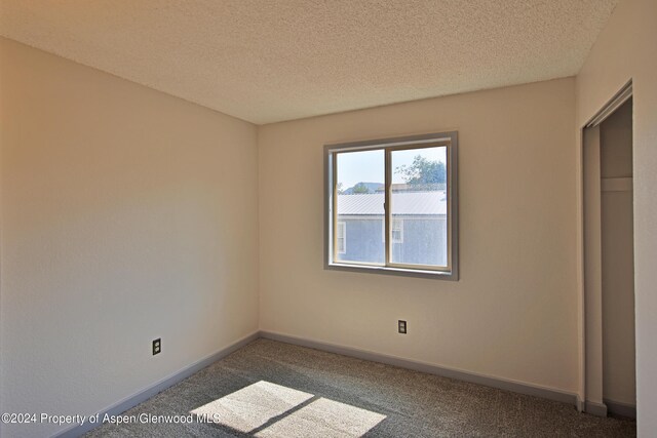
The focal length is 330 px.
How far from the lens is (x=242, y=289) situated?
11.8 feet

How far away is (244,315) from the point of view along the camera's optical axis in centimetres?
362

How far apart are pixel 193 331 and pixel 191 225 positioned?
0.96m

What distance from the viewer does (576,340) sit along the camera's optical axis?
246 cm

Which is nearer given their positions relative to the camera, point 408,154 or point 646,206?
point 646,206

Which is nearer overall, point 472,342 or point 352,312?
point 472,342

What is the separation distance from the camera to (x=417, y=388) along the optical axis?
2.69m

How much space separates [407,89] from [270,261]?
2249mm

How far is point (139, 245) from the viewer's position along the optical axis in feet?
8.30

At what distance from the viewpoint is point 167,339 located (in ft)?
9.05

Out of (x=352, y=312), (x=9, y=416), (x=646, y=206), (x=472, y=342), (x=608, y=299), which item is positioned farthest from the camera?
(x=352, y=312)

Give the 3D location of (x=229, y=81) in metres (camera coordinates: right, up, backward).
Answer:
(-0.74, 1.03, -2.50)

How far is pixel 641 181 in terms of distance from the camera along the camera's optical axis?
135cm

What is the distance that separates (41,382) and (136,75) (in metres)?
2.05

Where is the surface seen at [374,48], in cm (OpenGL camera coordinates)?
(27, 102, -200)

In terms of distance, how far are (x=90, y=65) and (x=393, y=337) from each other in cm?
317

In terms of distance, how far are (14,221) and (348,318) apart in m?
2.62

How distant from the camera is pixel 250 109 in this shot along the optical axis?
10.4 feet

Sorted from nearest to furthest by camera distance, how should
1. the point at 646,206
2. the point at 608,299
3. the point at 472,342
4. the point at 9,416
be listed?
the point at 646,206 → the point at 9,416 → the point at 608,299 → the point at 472,342

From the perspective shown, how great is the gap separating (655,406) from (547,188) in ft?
5.27

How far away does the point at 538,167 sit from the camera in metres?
2.52

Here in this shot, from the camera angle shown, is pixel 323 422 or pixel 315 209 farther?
pixel 315 209

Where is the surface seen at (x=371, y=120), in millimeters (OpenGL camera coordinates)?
(408, 943, -3186)
